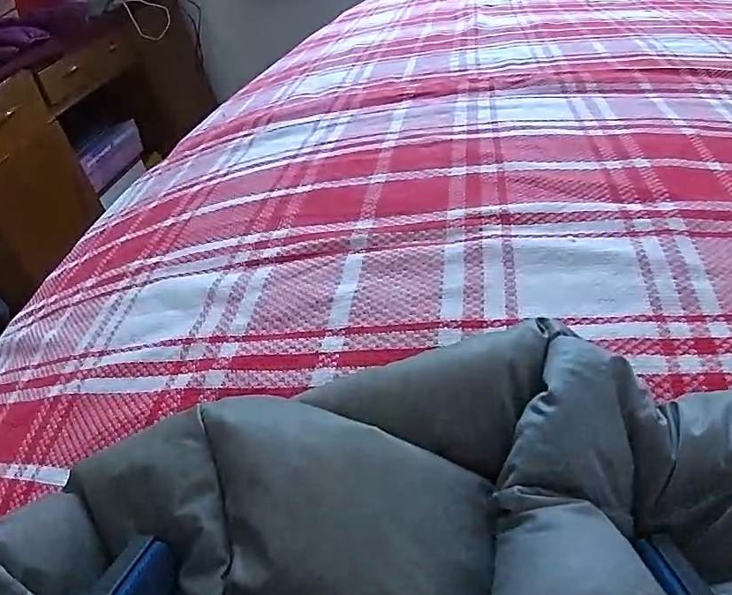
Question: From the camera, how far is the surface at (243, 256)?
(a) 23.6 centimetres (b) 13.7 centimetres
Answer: a

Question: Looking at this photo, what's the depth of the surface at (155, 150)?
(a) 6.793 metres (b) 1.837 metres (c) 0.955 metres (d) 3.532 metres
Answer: b

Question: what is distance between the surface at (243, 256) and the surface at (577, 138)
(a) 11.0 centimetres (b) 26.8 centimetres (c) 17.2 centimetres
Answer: c

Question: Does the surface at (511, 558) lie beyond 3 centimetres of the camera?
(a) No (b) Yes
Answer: b

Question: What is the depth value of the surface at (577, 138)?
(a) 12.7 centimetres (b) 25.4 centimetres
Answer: b

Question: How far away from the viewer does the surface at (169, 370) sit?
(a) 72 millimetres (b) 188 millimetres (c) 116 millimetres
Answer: b

